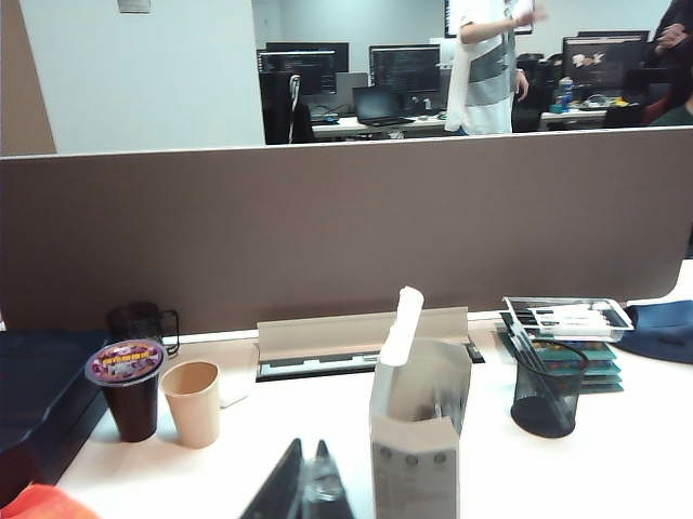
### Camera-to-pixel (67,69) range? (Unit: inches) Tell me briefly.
Roughly 77.3 inches.

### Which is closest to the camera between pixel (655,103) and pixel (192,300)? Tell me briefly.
Pixel (192,300), I think.

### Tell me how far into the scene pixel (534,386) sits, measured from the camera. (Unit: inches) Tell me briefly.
Roughly 25.2 inches from the viewpoint.

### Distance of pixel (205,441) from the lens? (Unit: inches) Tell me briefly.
Estimated at 25.2 inches.

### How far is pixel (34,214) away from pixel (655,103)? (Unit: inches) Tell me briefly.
The distance is about 94.2 inches.

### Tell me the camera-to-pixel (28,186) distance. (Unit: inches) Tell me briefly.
The depth is 28.8 inches.

